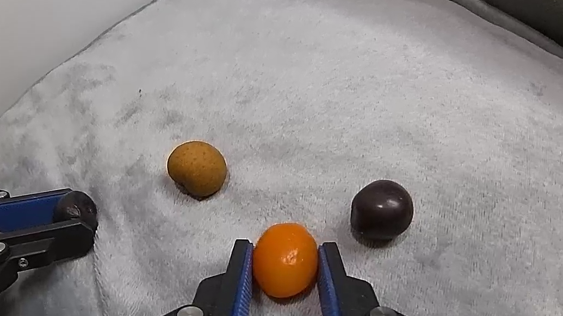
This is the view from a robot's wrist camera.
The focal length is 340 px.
Using screen coordinates where y increases downward, is the dy needed to move a cursor from the brownish fruit at (196, 165) to the small orange fruit at (286, 251) positive or negative?
Positive

Making a two-panel strip of the brownish fruit at (196, 165) and the dark fruit at (383, 209) arranged as they are in the photo, which panel goes on the left, the brownish fruit at (196, 165) or the dark fruit at (383, 209)?
The brownish fruit

If I tell a helper to swap the dark fruit at (383, 209) with the small orange fruit at (286, 251), in which direction would they carry the small orange fruit at (286, 251) across the image, left or right?
Right

If a printer prints this photo starting from its bottom edge, which of the brownish fruit at (196, 165) or the small orange fruit at (286, 251) gets printed first?
The small orange fruit

From the camera's own point of view, is the brownish fruit at (196, 165) toward its left or right?
Left

